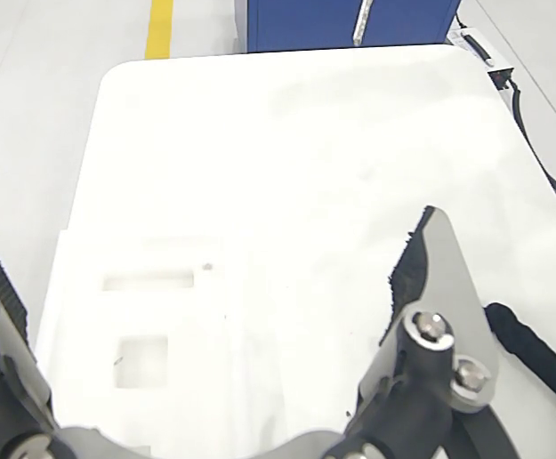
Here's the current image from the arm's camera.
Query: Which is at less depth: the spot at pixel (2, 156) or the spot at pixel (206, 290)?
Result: spot at pixel (206, 290)
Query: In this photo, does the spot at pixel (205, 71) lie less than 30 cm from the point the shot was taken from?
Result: No
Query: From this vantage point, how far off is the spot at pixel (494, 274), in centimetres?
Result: 50.6
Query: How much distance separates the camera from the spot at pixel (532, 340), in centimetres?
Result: 44.0
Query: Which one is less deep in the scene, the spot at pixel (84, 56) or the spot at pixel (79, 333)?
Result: spot at pixel (79, 333)
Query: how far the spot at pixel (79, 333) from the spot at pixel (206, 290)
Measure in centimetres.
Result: 13.3
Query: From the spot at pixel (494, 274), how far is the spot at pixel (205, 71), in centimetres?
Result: 47.6
